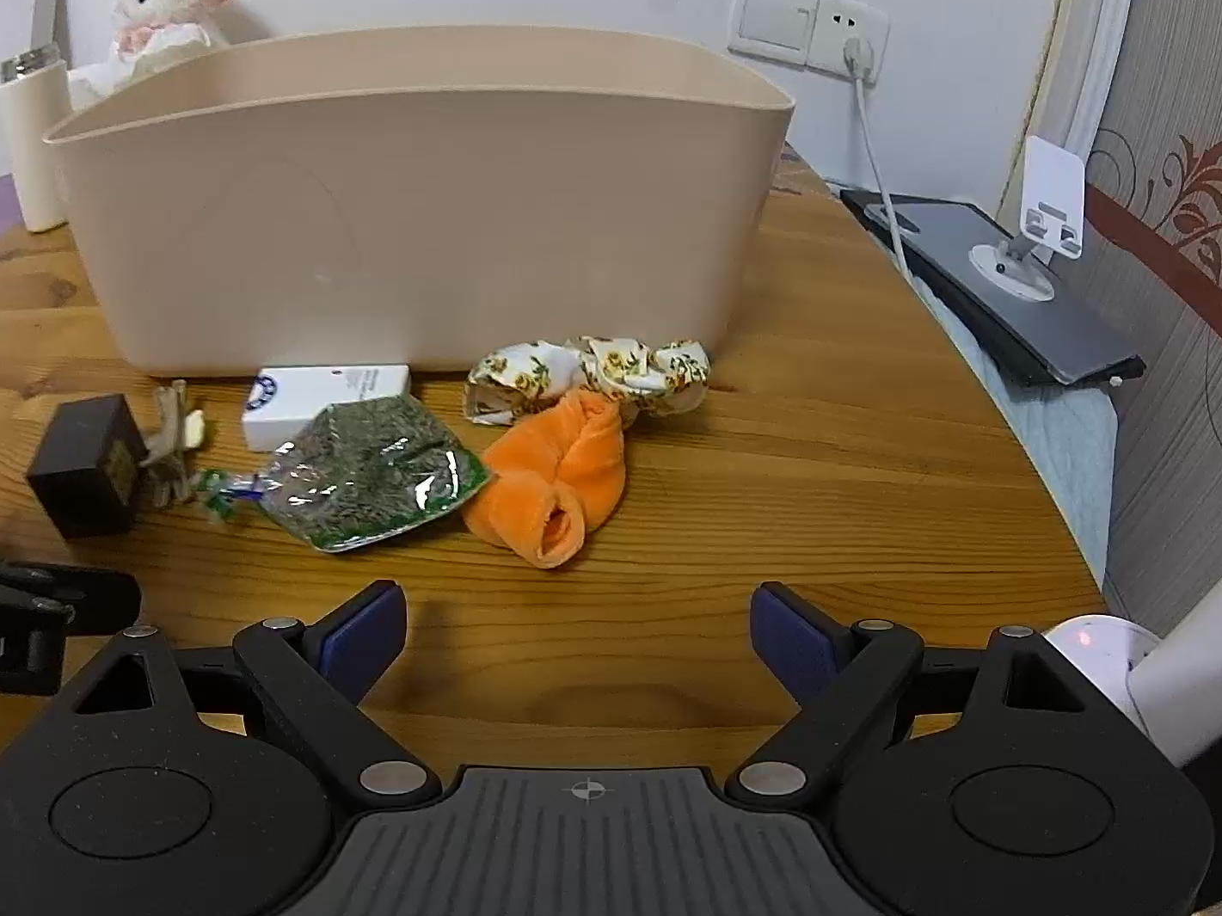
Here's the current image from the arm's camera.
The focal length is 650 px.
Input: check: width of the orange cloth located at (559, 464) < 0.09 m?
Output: Yes.
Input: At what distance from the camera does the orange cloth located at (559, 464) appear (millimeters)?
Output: Approx. 195 mm.
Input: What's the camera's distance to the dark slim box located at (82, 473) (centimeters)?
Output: Approx. 15.9 cm.
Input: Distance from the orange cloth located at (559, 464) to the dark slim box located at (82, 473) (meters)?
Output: Approx. 0.156 m.
